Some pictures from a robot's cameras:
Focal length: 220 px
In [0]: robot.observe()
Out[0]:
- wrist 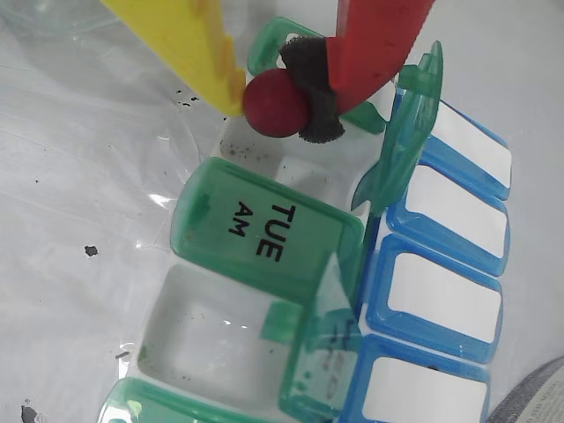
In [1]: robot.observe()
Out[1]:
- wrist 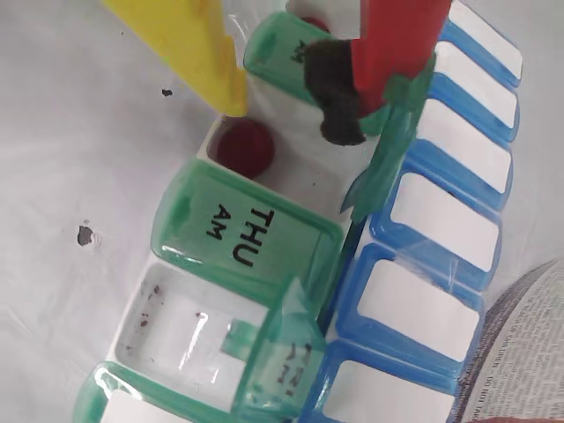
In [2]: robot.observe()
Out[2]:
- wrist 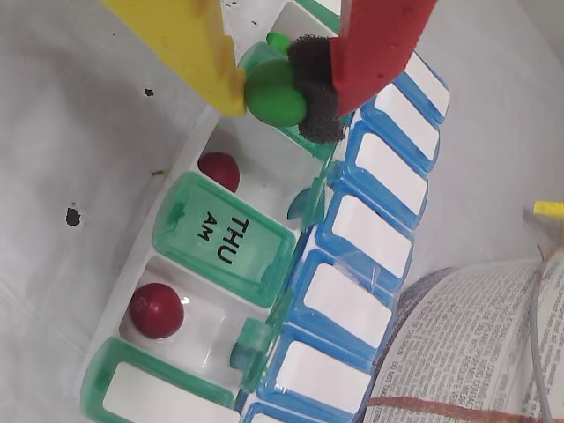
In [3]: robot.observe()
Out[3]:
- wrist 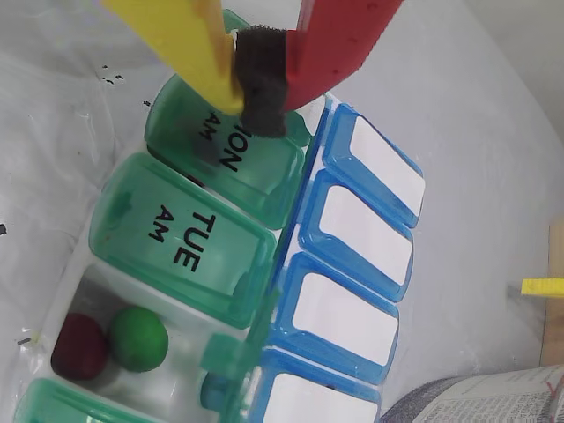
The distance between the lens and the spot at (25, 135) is 115 mm.
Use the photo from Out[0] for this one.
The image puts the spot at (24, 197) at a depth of 129 mm.
